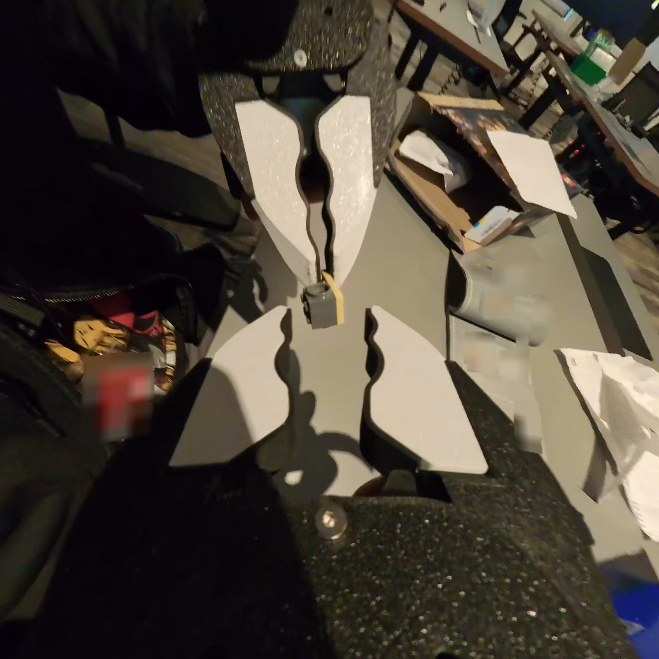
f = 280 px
Question: Pick the nearer of the yellow plate at (338, 301) and point (41, 92).
Answer: the yellow plate at (338, 301)

Question: Depth of the open cardboard box at (446, 199) from the viewer? In metres, please.
Answer: 0.477 meters

Question: what is distance of point (424, 396) to the camera
In metres, please.
Answer: 0.080 meters

Question: what's the real distance the yellow plate at (338, 301) to the open cardboard box at (446, 199)
In metres, please.
Answer: 0.451 meters

Question: Point (386, 369): more than 0.041 meters from the lens or not?
Answer: yes

